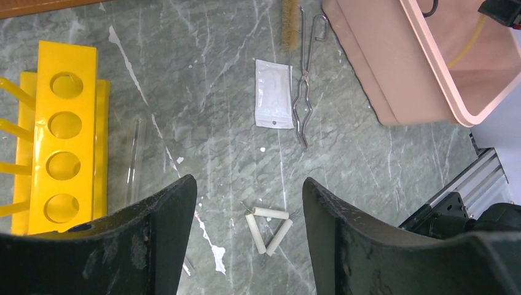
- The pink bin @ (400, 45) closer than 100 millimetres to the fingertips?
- no
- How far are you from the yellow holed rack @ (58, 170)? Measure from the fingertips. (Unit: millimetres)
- 159 millimetres
